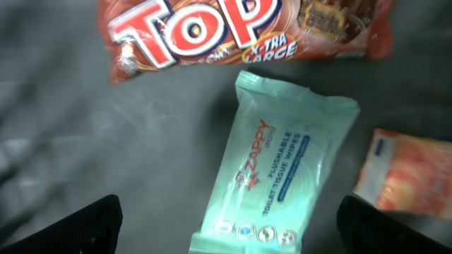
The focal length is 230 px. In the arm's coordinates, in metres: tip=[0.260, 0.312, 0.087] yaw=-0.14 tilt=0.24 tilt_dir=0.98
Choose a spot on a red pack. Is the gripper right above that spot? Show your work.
Red pack: pixel (164, 34)
Going straight down, the gripper lands at: (215, 151)
Offset right in the picture ≈ -0.028 m
Offset up in the picture ≈ 0.075 m
Picture right, in the arm's axes = (cos(yaw), sin(yaw)) = (cos(-0.14), sin(-0.14)) = (0.990, -0.140)
Picture up, in the arm's axes = (-sin(yaw), cos(yaw)) = (0.140, 0.990)
Move = offset right × picture right + offset up × picture up = -0.028 × (0.990, -0.140) + 0.075 × (0.140, 0.990) = (-0.017, 0.078) m
Goal = tip + move = (0.260, 0.312) + (-0.017, 0.078) = (0.243, 0.390) m
Distance to move = √((-0.017)² + 0.078²) = 0.080 m
Lined up (within 0.02 m)? 0.080 ≥ 0.02, so no
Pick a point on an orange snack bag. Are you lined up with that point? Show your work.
Orange snack bag: pixel (404, 184)
Going straight down, the gripper lands at: (215, 151)
Offset right in the picture ≈ 0.120 m
Offset up in the picture ≈ -0.014 m
Picture right, in the arm's axes = (cos(yaw), sin(yaw)) = (cos(-0.14), sin(-0.14)) = (0.990, -0.140)
Picture up, in the arm's axes = (-sin(yaw), cos(yaw)) = (0.140, 0.990)
Move = offset right × picture right + offset up × picture up = 0.120 × (0.990, -0.140) + (-0.014) × (0.140, 0.990) = (0.117, -0.031) m
Goal = tip + move = (0.260, 0.312) + (0.117, -0.031) = (0.377, 0.281) m
Distance to move = √(0.117² + (-0.031)²) = 0.121 m
Lined up (within 0.02 m)? 0.121 ≥ 0.02, so no
